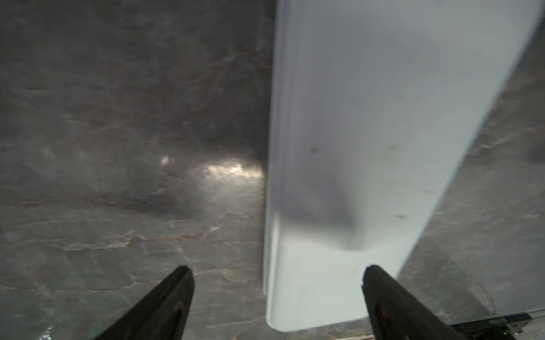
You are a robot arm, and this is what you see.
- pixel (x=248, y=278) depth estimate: 15.0 cm.
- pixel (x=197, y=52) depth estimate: 7.7 cm.
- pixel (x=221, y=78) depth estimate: 8.3 cm.
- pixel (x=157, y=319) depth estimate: 7.3 cm.
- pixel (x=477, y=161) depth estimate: 13.6 cm.
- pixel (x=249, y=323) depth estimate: 18.2 cm.
